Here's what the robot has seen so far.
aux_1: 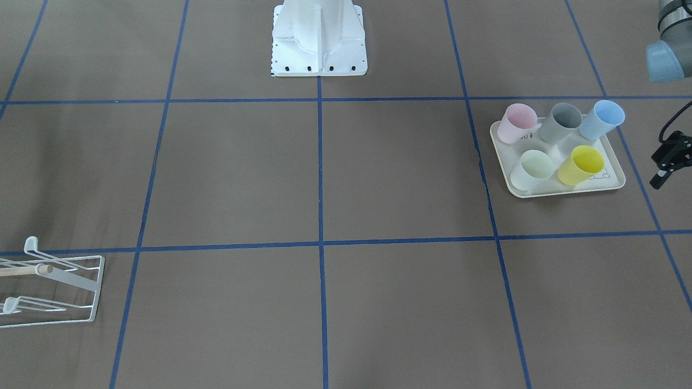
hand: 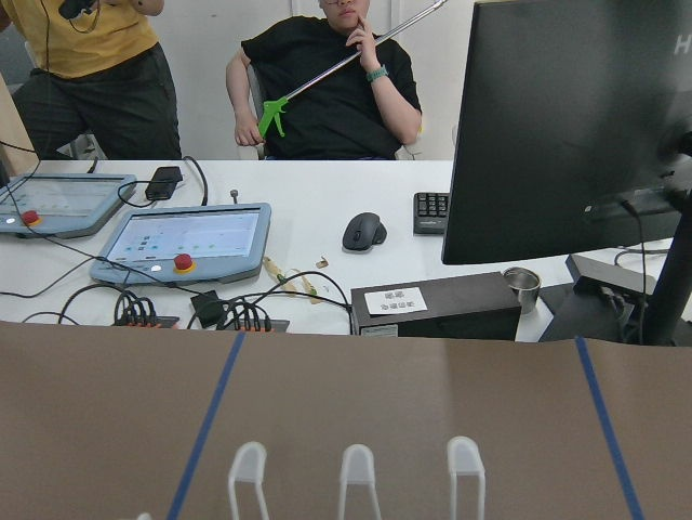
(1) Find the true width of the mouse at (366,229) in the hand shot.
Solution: Close to 8.1 cm.
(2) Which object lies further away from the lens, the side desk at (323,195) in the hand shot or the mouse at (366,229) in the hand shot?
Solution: I'd go with the side desk.
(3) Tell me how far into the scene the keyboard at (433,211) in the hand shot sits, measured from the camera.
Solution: Maybe 97.5 cm.
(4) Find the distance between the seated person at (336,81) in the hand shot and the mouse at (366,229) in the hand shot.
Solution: About 80.8 cm.
